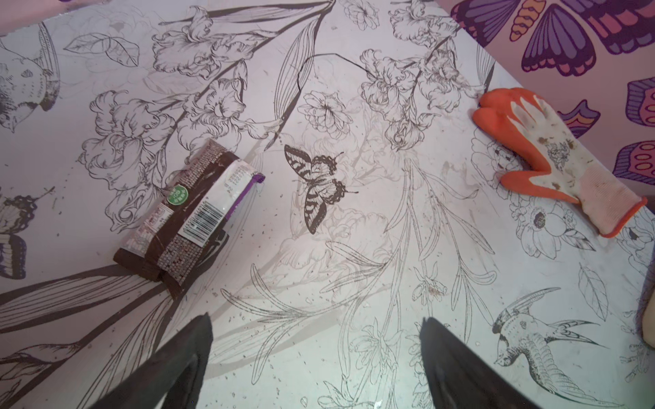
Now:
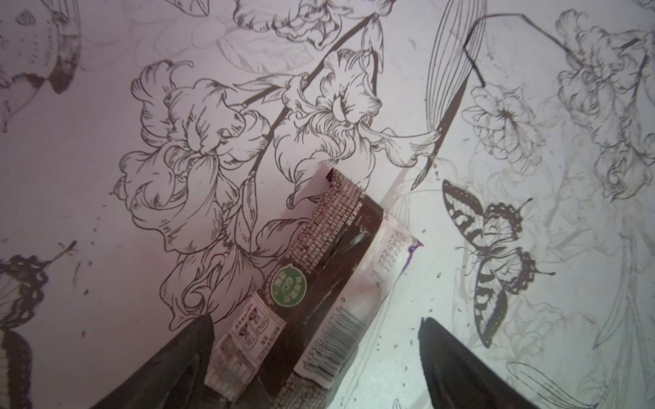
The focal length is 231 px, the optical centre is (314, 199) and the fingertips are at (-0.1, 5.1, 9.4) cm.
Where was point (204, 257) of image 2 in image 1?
[133, 192]
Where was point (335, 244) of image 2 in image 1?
[204, 172]
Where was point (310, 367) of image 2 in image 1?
[188, 232]
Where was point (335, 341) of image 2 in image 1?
[202, 219]
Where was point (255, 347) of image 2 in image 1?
[156, 223]
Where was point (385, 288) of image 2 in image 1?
[234, 193]
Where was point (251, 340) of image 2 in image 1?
[154, 220]
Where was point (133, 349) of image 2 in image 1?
[88, 242]
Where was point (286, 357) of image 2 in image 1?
[173, 227]
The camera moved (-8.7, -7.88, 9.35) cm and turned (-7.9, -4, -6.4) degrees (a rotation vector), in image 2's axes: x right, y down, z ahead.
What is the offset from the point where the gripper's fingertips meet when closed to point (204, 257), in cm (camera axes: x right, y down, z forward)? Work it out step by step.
Match in image 1: (133, 192)
Lens distortion: small
With the camera's turn undone = (133, 192) rotated by (7.9, 4, 6.4) degrees = (158, 142)
Disparity in y = 142 − 257 = -115 px
Pixels from centre = 142 − 199 = -57 px
Depth = (focal length × move down − pixels from centre × move ahead) ÷ disparity = (231 × (-7.88) − (-57) × 9.35) ÷ (-115) = (-1820.28 − (-532.95)) ÷ (-115) = -1287.33 ÷ (-115) = 11.2 cm
Right of the camera ≈ -5.3 cm
Down from the camera ≈ 2.6 cm
From the fingertips = (right, down, depth) − fingertips = (-5.3, 2.6, 11.2) − (-0.1, 5.1, 9.4) = (-5.2, -2.5, 1.8) cm
If I closed now, would that point be between the fingertips? no
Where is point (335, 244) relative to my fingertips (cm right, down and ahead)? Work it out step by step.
Match in image 1: (204, 172)
Lens distortion: small
With the camera's turn undone = (204, 172) rotated by (7.9, 4, 6.4) degrees = (226, 129)
Disparity in y = 129 − 244 = -115 px
Pixels from centre = 129 − 199 = -70 px
Depth = (focal length × move down − pixels from centre × move ahead) ÷ disparity = (231 × (-7.88) − (-70) × 9.35) ÷ (-115) = (-1820.28 − (-654.5)) ÷ (-115) = -1165.78 ÷ (-115) = 10.1 cm
Right of the camera ≈ 0.9 cm
Down from the camera ≈ 1.8 cm
From the fingertips = (right, down, depth) − fingertips = (0.9, 1.8, 10.1) − (-0.1, 5.1, 9.4) = (1.0, -3.3, 0.7) cm
If I closed now, would that point be between the fingertips? no
